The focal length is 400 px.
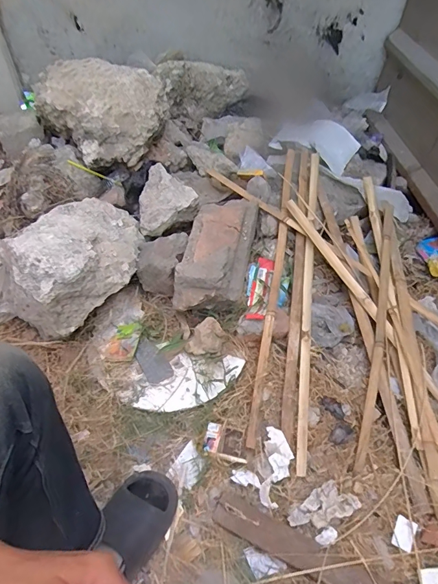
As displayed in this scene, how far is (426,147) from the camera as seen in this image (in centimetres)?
124.1

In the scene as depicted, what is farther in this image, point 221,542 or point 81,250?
point 81,250

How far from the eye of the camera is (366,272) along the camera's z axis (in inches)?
41.16

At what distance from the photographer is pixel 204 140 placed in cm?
137.4

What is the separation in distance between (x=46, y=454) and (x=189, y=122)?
124.1 cm

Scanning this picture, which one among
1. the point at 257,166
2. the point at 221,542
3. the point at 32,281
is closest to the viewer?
the point at 221,542

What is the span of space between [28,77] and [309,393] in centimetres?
139.5

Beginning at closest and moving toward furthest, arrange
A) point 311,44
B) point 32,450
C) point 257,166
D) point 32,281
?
point 32,450 → point 32,281 → point 257,166 → point 311,44

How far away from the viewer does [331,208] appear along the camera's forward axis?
1.13 meters

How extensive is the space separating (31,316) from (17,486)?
507mm

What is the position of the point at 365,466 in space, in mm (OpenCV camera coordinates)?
(291, 348, 794)

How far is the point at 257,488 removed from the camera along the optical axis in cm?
76.6

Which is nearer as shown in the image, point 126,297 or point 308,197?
point 126,297

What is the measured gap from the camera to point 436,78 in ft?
3.92

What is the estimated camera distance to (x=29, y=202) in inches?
42.17

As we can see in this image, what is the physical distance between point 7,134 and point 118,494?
112.8 cm

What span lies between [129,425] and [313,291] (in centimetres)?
56.3

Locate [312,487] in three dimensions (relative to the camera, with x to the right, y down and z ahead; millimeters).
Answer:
(184, 385, 781)

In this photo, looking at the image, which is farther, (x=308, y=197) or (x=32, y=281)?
(x=308, y=197)

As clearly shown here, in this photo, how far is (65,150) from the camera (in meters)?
1.13

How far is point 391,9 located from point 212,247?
1077mm

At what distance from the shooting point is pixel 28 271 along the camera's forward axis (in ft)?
2.65

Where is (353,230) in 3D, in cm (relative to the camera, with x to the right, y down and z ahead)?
(38.5, -17.5, 113.9)
